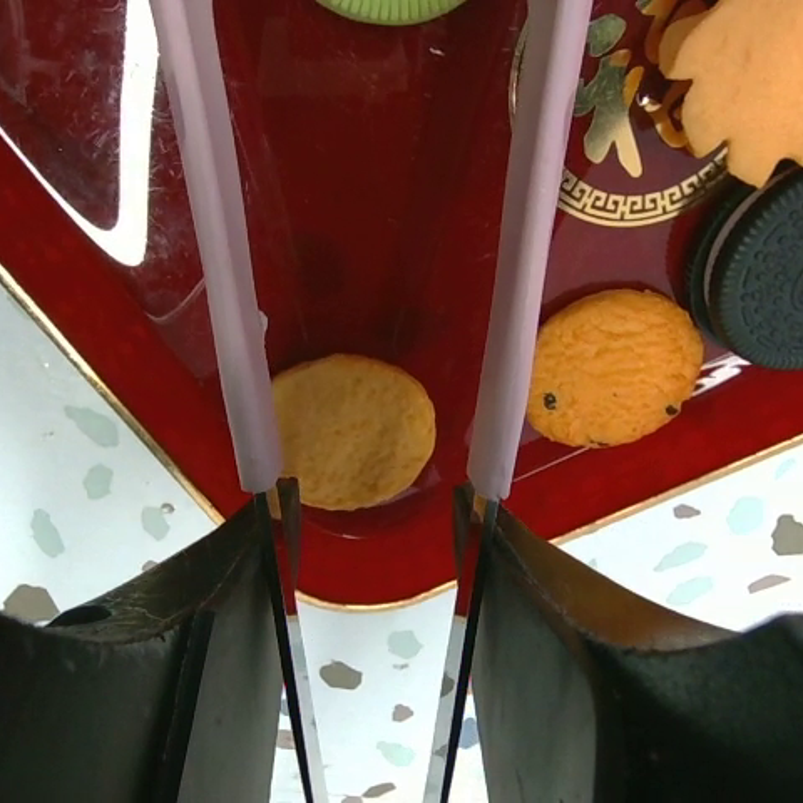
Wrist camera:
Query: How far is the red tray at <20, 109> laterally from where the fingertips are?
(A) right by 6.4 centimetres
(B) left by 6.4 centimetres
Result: (B)
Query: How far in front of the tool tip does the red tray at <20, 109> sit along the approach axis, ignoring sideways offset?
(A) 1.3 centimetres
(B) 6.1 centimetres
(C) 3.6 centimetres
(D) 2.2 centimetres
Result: (C)
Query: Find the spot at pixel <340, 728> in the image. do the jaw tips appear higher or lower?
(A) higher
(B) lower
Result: (A)
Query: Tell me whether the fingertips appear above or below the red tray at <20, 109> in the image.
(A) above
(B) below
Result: (B)
